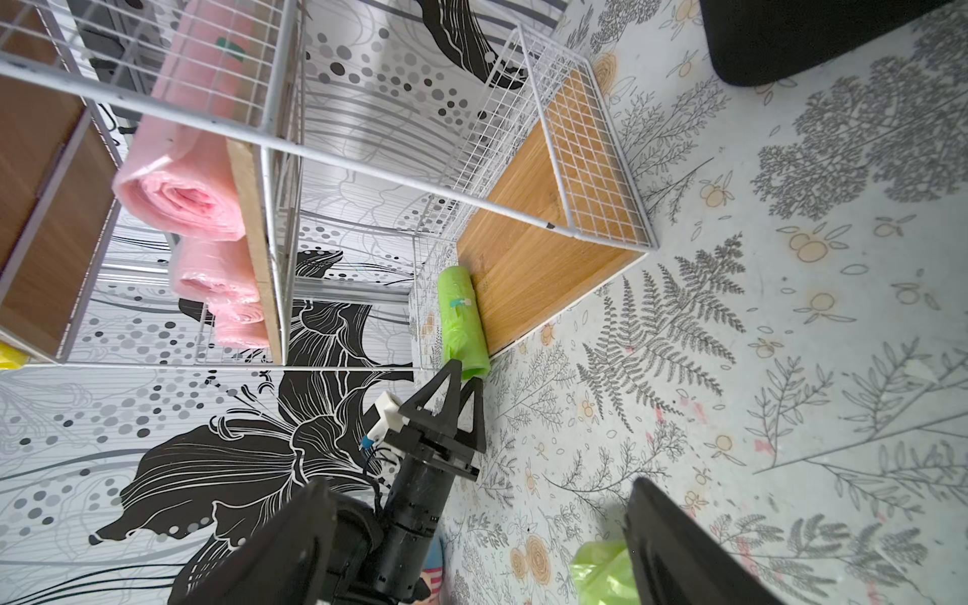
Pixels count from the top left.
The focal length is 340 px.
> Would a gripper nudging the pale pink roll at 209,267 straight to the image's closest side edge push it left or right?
left
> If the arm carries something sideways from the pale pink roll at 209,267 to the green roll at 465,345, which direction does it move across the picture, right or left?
right
